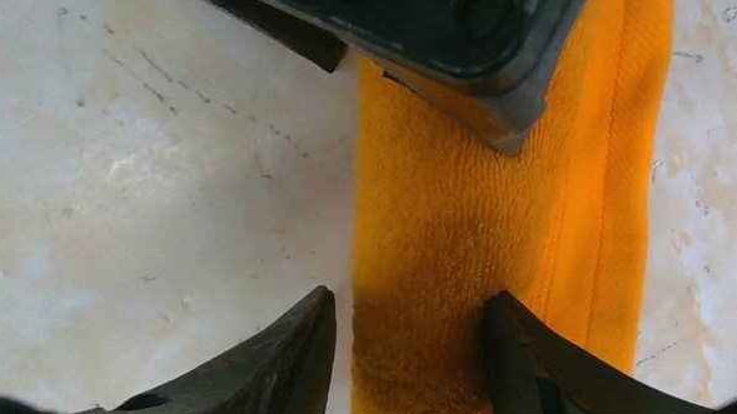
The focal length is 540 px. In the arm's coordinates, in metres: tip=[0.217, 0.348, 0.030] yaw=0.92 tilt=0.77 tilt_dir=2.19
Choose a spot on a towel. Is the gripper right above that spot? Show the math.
Towel: at (482, 224)
Going straight down, the gripper lands at: (411, 296)
Offset right in the image ≈ 0.013 m
Offset up in the image ≈ 0.022 m
Image right, in the arm's axes = (cos(yaw), sin(yaw)) = (cos(0.92), sin(0.92)) = (0.606, 0.796)
Image up, in the arm's axes = (-sin(yaw), cos(yaw)) = (-0.796, 0.606)
Move = offset right · image right + offset up · image up = 0.013 · (0.606, 0.796) + 0.022 · (-0.796, 0.606) = (-0.010, 0.024) m
Target = tip + move = (0.217, 0.348) + (-0.010, 0.024) = (0.207, 0.372) m
Distance to move = √((-0.010)² + 0.024²) = 0.026 m
Lined up (within 0.02 m)? 0.026 ≥ 0.02, so no
